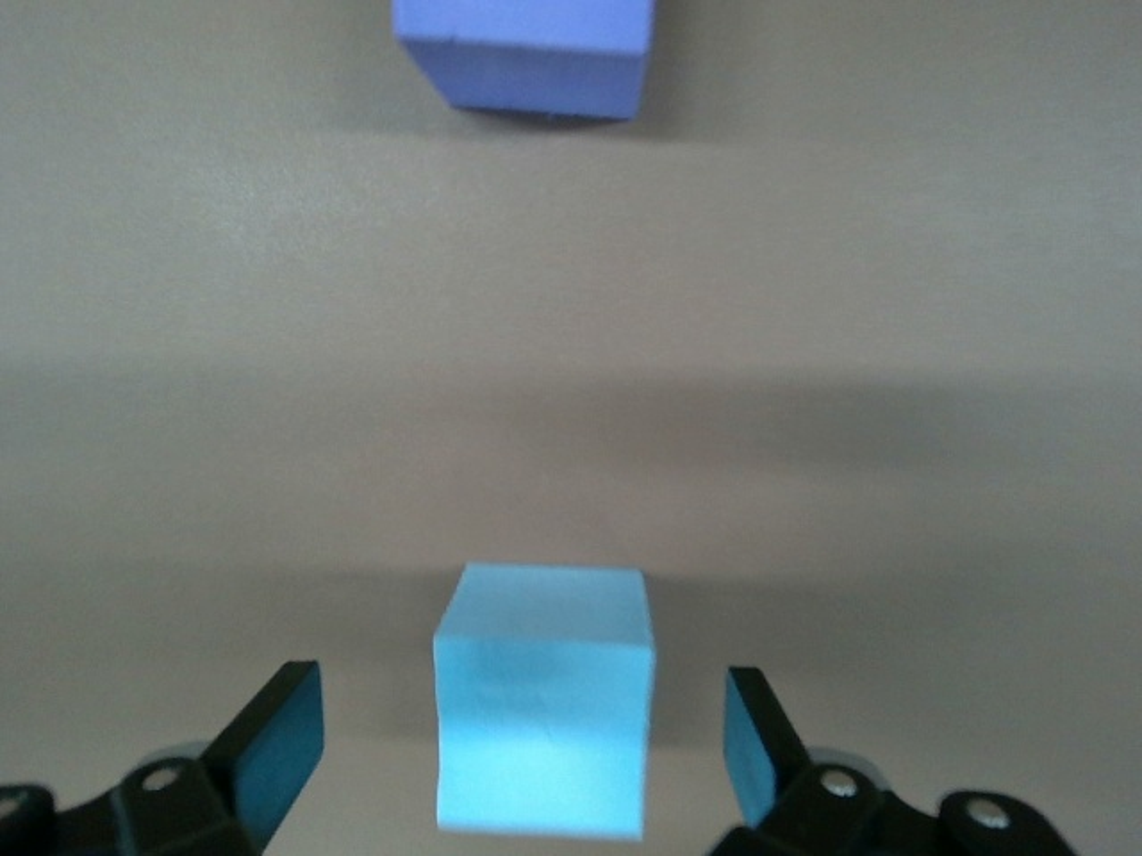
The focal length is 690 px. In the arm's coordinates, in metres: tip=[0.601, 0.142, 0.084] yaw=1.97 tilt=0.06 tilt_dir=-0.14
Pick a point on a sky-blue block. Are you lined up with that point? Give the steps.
Sky-blue block: pixel (541, 650)
Where the gripper would land: (541, 613)
Gap right in the image ≈ 0.001 m
Gap up in the image ≈ -0.006 m
Image right, in the arm's axes = (cos(yaw), sin(yaw)) = (cos(1.97), sin(1.97)) = (-0.389, 0.921)
Image up, in the arm's axes = (-sin(yaw), cos(yaw)) = (-0.921, -0.389)
Move = gap right × image right + gap up × image up = 0.001 × (-0.389, 0.921) + (-0.006) × (-0.921, -0.389) = (0.005, 0.003) m
Target = tip + move = (0.601, 0.142) + (0.005, 0.003) = (0.606, 0.145) m
Distance to move = √(0.005² + 0.003²) = 0.006 m
Lined up (within 0.02 m)? 0.006 < 0.02, so yes
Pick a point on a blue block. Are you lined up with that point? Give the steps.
Blue block: pixel (568, 57)
Where the gripper would land: (541, 613)
Gap right in the image ≈ 0.011 m
Gap up in the image ≈ 0.147 m
Image right, in the arm's axes = (cos(yaw), sin(yaw)) = (cos(1.97), sin(1.97)) = (-0.389, 0.921)
Image up, in the arm's axes = (-sin(yaw), cos(yaw)) = (-0.921, -0.389)
Move = gap right × image right + gap up × image up = 0.011 × (-0.389, 0.921) + 0.147 × (-0.921, -0.389) = (-0.140, -0.047) m
Target = tip + move = (0.601, 0.142) + (-0.140, -0.047) = (0.461, 0.095) m
Distance to move = √((-0.140)² + (-0.047)²) = 0.148 m
Lined up (within 0.02 m)? 0.148 ≥ 0.02, so no
